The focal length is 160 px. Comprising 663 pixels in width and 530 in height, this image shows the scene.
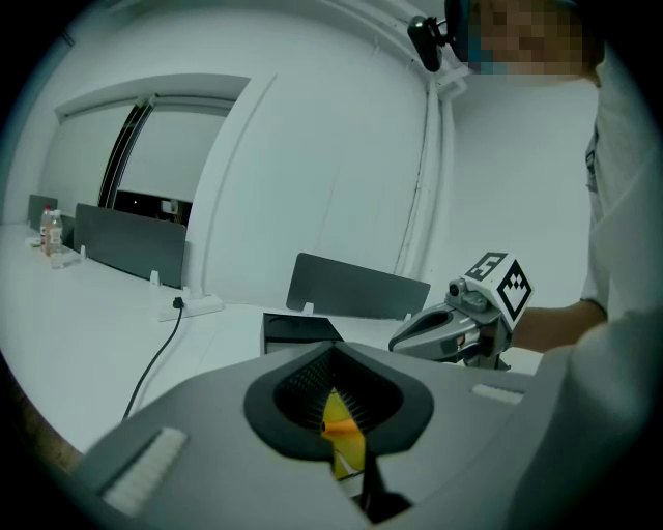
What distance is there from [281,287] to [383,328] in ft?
1.688

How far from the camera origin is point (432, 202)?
91.4cm

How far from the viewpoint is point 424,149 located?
822 mm

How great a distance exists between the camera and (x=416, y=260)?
0.848 meters

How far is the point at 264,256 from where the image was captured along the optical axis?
646 millimetres

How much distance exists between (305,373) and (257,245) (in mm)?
651

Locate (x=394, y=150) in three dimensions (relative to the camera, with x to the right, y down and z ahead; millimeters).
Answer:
(371, -677, 773)

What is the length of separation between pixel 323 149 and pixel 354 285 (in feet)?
2.157

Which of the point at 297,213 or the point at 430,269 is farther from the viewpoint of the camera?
the point at 430,269

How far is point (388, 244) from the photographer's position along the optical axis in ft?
2.811

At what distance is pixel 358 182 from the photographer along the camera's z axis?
73.6cm

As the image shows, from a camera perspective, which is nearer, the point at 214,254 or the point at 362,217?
the point at 214,254

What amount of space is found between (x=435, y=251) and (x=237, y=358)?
1.090 m

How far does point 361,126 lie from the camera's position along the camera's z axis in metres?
0.683

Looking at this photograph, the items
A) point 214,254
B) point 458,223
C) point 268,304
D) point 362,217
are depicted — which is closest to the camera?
point 214,254

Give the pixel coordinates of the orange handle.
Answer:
(338, 429)

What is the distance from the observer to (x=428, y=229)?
0.927 metres

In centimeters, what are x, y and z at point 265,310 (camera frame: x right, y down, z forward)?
(-26.4, 18.4, 58.6)
